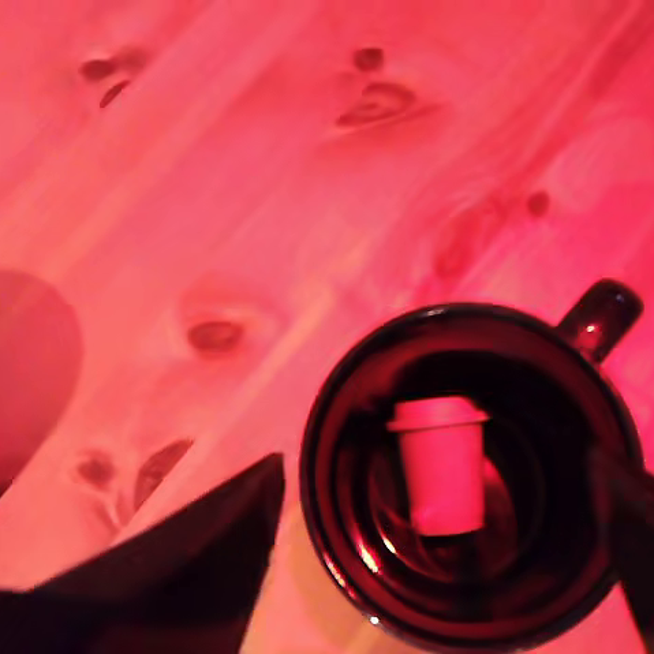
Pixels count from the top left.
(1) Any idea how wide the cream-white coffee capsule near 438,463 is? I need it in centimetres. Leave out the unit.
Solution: 2.6
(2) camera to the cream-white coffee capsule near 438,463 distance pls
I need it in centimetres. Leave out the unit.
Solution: 19.4
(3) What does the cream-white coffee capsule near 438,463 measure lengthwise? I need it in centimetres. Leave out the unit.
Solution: 4.1
